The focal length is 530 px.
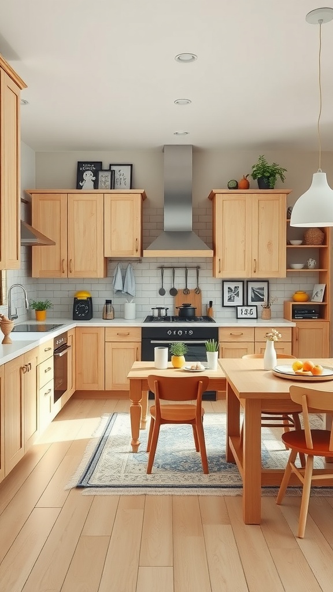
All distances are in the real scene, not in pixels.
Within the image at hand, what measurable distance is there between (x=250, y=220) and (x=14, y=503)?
3.99 meters

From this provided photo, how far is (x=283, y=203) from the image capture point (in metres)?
6.05

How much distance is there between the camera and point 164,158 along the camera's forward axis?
6203 mm

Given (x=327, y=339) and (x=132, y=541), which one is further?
(x=327, y=339)

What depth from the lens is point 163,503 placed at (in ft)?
10.9

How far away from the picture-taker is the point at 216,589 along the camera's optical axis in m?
2.39

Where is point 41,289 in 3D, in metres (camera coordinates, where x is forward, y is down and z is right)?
(6.55, -0.08, -1.54)

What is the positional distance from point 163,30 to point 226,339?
347cm

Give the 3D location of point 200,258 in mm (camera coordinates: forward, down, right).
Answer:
(6535, -467, 417)

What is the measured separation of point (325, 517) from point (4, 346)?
2460 millimetres

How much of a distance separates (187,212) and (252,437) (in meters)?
3.66

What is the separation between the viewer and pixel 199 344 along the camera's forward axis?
232 inches

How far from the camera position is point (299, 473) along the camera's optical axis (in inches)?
121

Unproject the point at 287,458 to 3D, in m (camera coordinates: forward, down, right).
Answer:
(4.09, 1.25, 0.93)

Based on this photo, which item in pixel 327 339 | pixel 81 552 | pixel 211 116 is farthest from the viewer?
pixel 327 339

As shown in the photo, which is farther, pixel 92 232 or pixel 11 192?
pixel 92 232

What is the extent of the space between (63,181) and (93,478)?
12.9ft

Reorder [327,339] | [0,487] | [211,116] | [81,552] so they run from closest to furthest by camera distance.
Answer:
[81,552] < [0,487] < [211,116] < [327,339]

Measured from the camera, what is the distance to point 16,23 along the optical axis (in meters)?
3.19

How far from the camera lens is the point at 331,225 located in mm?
3244

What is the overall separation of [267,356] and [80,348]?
9.25 feet

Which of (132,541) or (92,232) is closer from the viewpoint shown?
(132,541)

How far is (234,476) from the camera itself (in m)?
3.74
